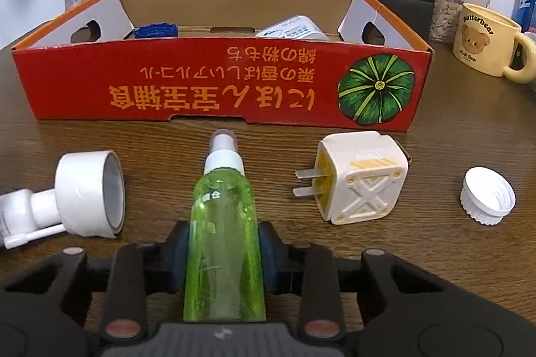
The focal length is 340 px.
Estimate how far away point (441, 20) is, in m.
0.407
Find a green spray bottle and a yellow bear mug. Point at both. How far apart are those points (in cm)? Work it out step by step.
Green spray bottle: at (224, 283), depth: about 10.8 cm
Yellow bear mug: at (485, 43), depth: about 33.0 cm
Difference across the image: about 38.8 cm
Depth difference = 33.0 - 10.8 = 22.2 cm
Straight-line distance = sqrt(difference across the image^2 + depth difference^2) = sqrt(38.8^2 + 22.2^2) = 44.7 cm
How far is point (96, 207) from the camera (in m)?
0.152
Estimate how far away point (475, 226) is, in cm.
16.7
